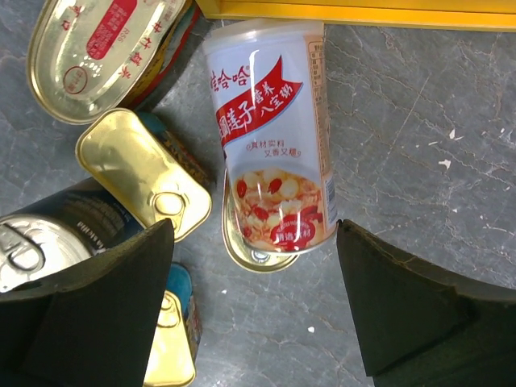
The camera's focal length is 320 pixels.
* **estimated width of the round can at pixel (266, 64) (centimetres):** 6
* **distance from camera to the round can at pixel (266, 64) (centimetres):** 14
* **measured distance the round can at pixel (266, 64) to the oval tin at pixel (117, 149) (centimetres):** 13
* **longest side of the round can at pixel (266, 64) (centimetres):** 12
